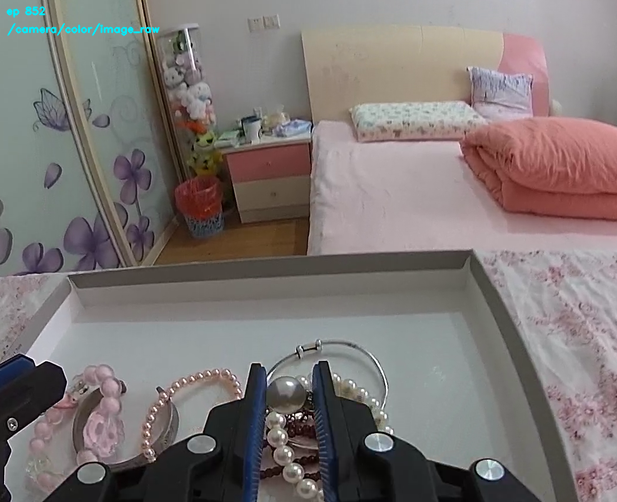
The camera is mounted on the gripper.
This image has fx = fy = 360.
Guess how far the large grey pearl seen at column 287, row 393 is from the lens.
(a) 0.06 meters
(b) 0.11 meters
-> (b) 0.11 meters
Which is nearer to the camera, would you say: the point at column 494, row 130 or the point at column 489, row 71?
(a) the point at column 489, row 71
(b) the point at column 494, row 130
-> (b) the point at column 494, row 130
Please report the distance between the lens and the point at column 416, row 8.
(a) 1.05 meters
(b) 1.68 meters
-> (b) 1.68 meters
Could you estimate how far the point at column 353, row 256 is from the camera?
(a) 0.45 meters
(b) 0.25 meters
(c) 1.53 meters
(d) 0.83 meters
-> (b) 0.25 meters
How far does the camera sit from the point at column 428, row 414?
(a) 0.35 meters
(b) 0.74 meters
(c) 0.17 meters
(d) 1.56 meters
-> (c) 0.17 meters
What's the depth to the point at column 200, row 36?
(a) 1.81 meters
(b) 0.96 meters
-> (a) 1.81 meters
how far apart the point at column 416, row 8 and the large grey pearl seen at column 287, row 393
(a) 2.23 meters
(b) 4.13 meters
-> (a) 2.23 meters
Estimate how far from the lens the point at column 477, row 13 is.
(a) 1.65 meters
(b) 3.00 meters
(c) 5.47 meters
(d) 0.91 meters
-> (a) 1.65 meters
